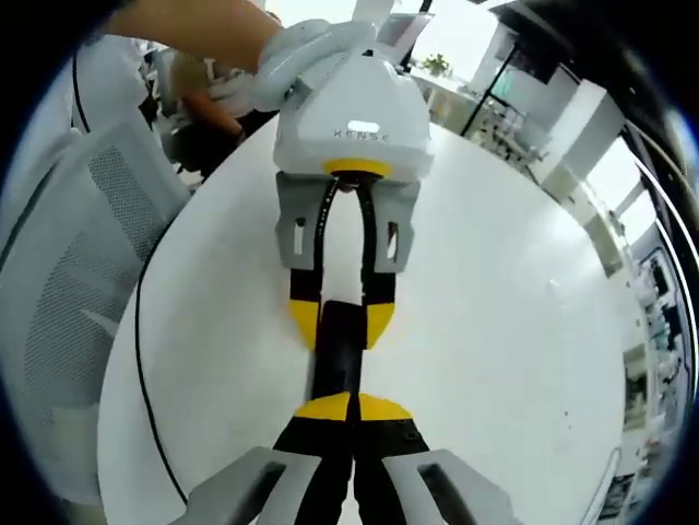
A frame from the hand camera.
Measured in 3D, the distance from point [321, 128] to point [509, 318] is 12.1in.
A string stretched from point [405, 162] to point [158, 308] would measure 9.3in.
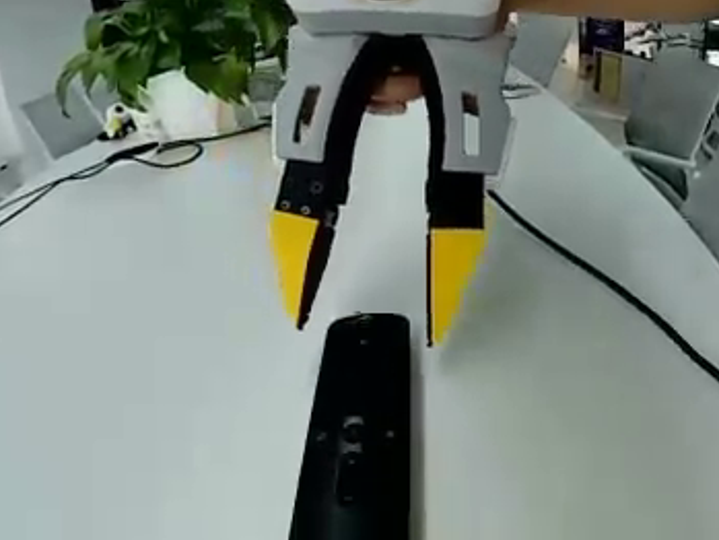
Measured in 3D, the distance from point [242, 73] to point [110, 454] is 21.7in.
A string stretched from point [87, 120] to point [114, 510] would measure 83.1in.
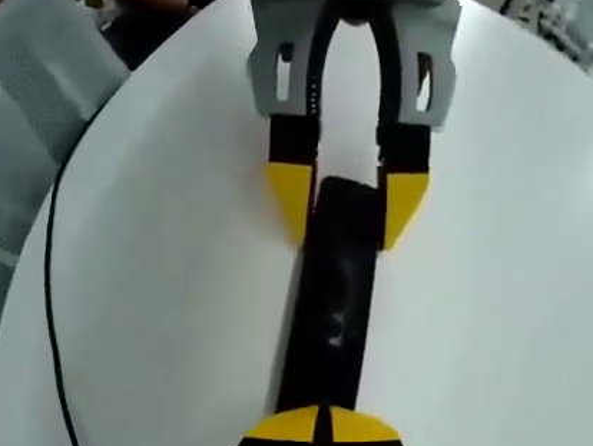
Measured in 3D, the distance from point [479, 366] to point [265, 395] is 4.9in.
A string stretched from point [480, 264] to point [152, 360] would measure 8.1in.
